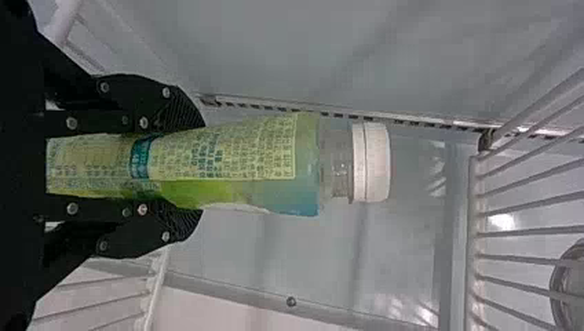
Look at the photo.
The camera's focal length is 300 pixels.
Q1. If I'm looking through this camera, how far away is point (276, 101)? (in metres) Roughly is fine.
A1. 0.29 m

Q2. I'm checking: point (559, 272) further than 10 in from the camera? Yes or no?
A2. no

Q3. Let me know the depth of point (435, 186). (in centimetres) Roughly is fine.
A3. 30 cm

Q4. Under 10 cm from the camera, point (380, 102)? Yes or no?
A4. no

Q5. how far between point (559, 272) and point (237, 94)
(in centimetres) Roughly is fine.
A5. 27 cm

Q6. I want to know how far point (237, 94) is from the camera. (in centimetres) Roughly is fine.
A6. 29 cm

